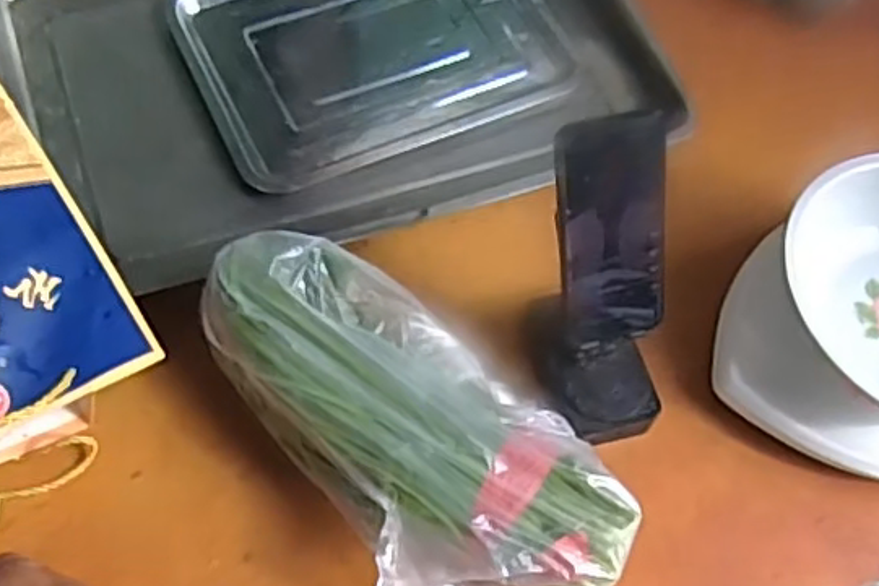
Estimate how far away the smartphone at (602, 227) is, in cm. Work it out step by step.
Edges: (610, 116), (610, 336)
Actual span across the line of sight: about 15.0 cm
Apparent span = 336 - 116 = 220 px
Focal length: about 920 px
Depth = focal length * actual span / apparent span = 920 * 15.0 / 220 = 62.7 cm
